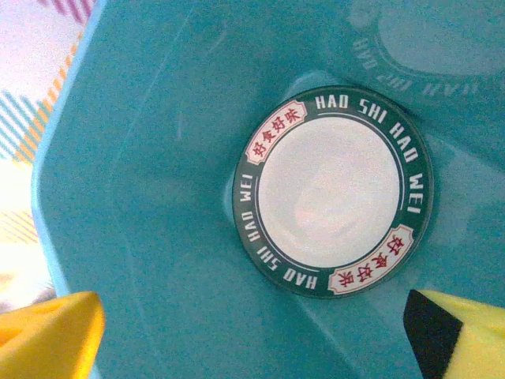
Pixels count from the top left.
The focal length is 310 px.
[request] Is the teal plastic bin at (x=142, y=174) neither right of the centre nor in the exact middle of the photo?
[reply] Yes
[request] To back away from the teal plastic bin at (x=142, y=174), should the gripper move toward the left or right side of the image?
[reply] Right
